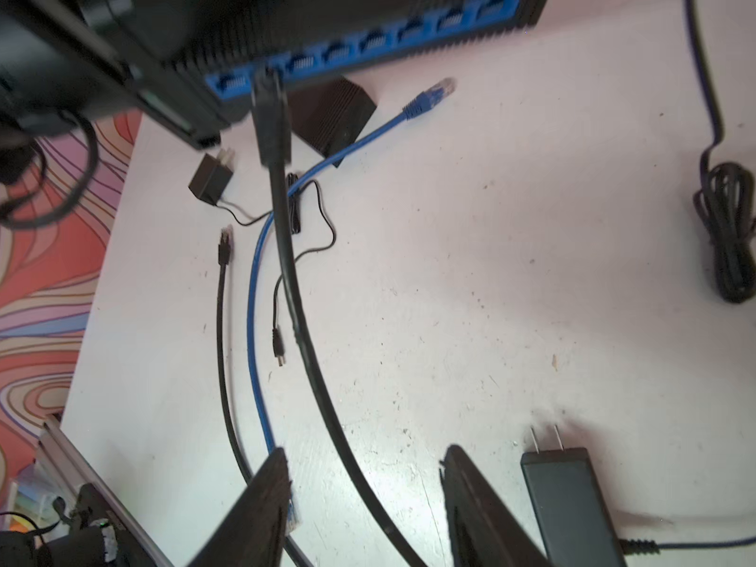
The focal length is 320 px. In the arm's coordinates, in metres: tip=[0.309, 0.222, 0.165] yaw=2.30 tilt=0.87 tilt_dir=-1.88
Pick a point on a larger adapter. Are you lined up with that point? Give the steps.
Larger adapter: at (563, 495)
Where the gripper would land if it went straight down: (469, 410)
Error right in the picture ≈ 0.050 m
Error up in the picture ≈ -0.035 m
Picture right, in the arm's axes = (cos(yaw), sin(yaw)) = (cos(2.30), sin(2.30)) = (-0.666, 0.746)
Picture up, in the arm's axes = (-sin(yaw), cos(yaw)) = (-0.746, -0.666)
Move = error right · picture right + error up · picture up = 0.050 · (-0.666, 0.746) + (-0.035) · (-0.746, -0.666) = (-0.007, 0.061) m
Goal = tip + move = (0.309, 0.222) + (-0.007, 0.061) = (0.302, 0.283) m
Length of the move = √((-0.007)² + 0.061²) = 0.061 m
Lined up (within 0.02 m)? 0.061 ≥ 0.02, so no
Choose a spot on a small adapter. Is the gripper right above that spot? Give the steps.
Small adapter: at (210, 181)
Where the gripper would land if it went straight down: (469, 410)
Error right in the picture ≈ -0.283 m
Error up in the picture ≈ 0.237 m
Picture right, in the arm's axes = (cos(yaw), sin(yaw)) = (cos(2.30), sin(2.30)) = (-0.666, 0.746)
Picture up, in the arm's axes = (-sin(yaw), cos(yaw)) = (-0.746, -0.666)
Move = error right · picture right + error up · picture up = -0.283 · (-0.666, 0.746) + 0.237 · (-0.746, -0.666) = (0.012, -0.369) m
Goal = tip + move = (0.309, 0.222) + (0.012, -0.369) = (0.321, -0.147) m
Length of the move = √(0.012² + (-0.369)²) = 0.369 m
Lined up (within 0.02 m)? 0.369 ≥ 0.02, so no
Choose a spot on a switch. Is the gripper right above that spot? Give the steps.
Switch: at (366, 47)
Where the gripper would land if it went straight down: (469, 410)
Error right in the picture ≈ 0.008 m (measured parallel to the ground, though from here the point appears left of the landing spot)
Error up in the picture ≈ 0.136 m
Picture right, in the arm's axes = (cos(yaw), sin(yaw)) = (cos(2.30), sin(2.30)) = (-0.666, 0.746)
Picture up, in the arm's axes = (-sin(yaw), cos(yaw)) = (-0.746, -0.666)
Move = error right · picture right + error up · picture up = 0.008 · (-0.666, 0.746) + 0.136 · (-0.746, -0.666) = (-0.107, -0.085) m
Goal = tip + move = (0.309, 0.222) + (-0.107, -0.085) = (0.202, 0.137) m
Length of the move = √((-0.107)² + (-0.085)²) = 0.137 m
Lined up (within 0.02 m)? 0.137 ≥ 0.02, so no
